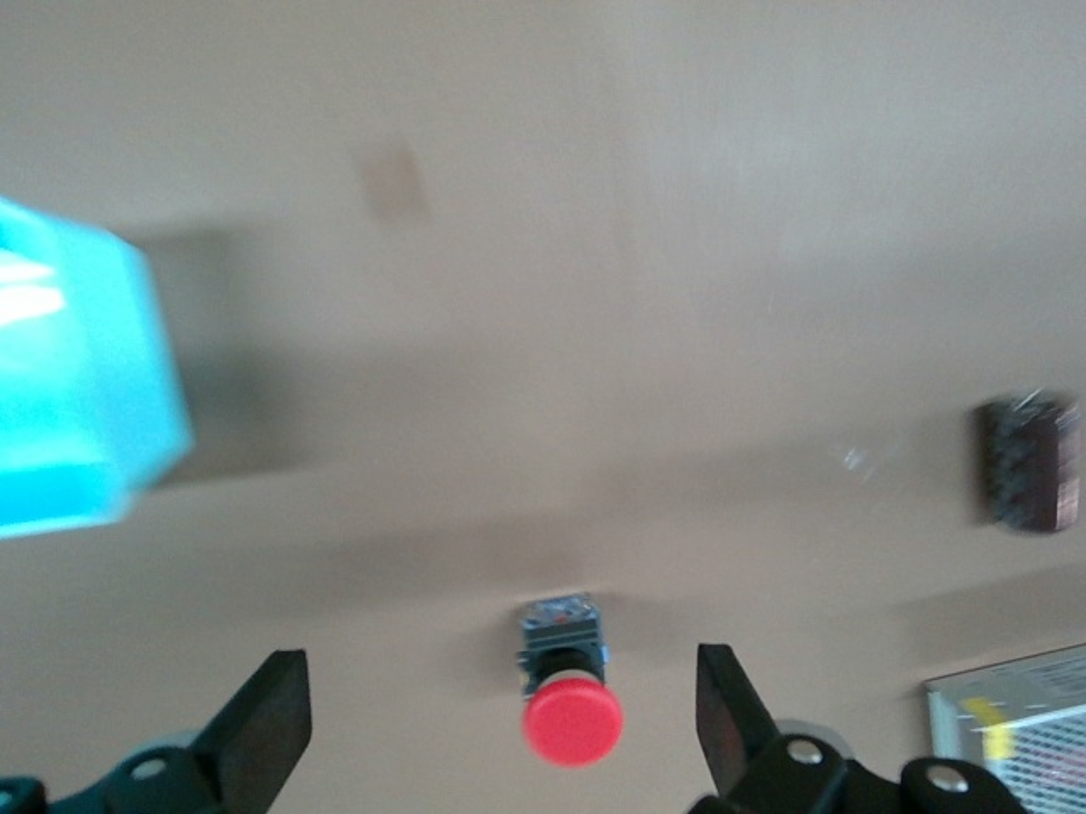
Could you tell me the width of the red button? Reply in plain English.
That'd be about 39 millimeters.
nearer the camera? the red button or the teal bin
Reply in plain English.
The teal bin, I think.
